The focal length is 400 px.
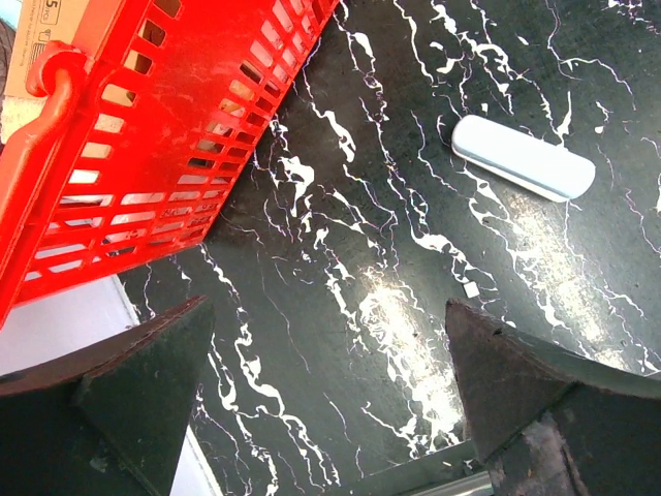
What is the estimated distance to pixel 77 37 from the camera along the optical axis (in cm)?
15.8

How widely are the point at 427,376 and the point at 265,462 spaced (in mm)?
193

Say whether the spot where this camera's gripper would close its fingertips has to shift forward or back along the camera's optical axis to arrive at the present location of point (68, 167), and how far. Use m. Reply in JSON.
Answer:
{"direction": "forward", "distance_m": 0.029}

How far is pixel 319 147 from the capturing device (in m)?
0.38

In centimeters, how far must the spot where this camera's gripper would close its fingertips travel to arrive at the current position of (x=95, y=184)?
15.3

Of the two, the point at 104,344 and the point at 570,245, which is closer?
the point at 104,344

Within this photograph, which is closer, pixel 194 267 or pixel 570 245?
pixel 570 245

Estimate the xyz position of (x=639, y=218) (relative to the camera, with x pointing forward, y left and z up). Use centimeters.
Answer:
(31.9, -24.6, 2.7)

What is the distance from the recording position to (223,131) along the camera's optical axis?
30.9 cm

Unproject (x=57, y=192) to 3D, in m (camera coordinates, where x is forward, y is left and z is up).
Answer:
(0.181, 0.125, 0.027)

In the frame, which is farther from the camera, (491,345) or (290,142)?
(290,142)

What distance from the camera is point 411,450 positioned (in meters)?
0.38

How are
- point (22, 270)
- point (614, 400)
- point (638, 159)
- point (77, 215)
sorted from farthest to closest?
point (638, 159) > point (77, 215) > point (22, 270) > point (614, 400)

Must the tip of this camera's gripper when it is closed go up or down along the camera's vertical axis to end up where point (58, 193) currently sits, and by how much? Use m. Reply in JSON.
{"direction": "up", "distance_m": 0.046}

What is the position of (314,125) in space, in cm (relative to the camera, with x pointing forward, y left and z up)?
(37.8, 1.6, 11.9)

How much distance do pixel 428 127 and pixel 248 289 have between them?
9.06 inches

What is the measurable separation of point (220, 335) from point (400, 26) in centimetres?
34.2

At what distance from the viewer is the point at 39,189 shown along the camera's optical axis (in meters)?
0.17

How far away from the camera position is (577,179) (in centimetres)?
28.1

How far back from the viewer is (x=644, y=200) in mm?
317

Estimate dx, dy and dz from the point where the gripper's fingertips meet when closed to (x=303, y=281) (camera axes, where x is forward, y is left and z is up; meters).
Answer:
(0.242, 0.026, -0.010)

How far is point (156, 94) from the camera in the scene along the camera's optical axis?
0.22m

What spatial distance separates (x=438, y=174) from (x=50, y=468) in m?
0.34

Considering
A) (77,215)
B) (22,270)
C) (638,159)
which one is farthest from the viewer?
(638,159)

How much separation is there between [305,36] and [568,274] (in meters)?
0.30

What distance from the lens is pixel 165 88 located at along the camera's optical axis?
22.2 centimetres

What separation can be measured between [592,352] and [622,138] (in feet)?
0.58
